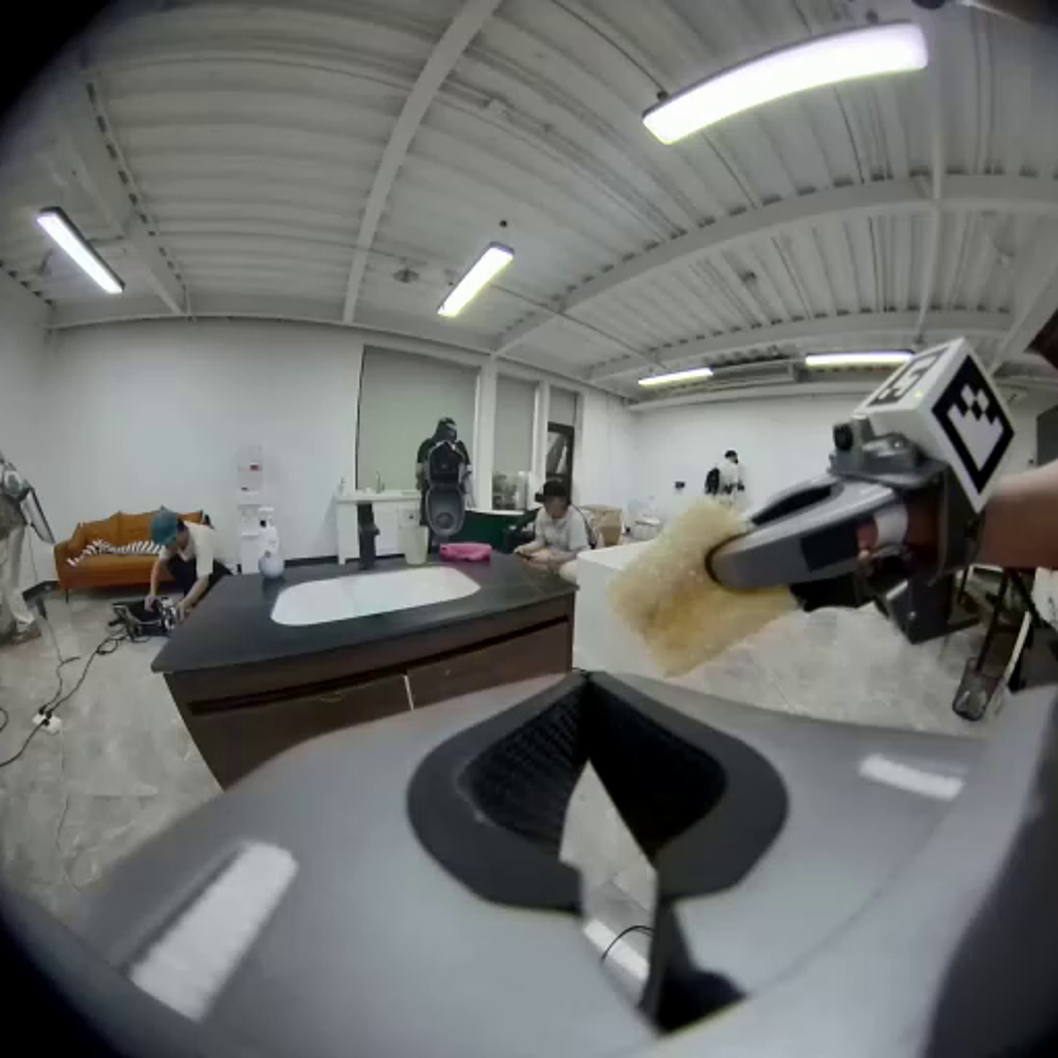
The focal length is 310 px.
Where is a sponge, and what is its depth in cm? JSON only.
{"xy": [666, 596], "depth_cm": 16.6}
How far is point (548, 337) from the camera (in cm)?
372.3
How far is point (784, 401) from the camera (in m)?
3.82
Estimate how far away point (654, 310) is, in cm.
291.0
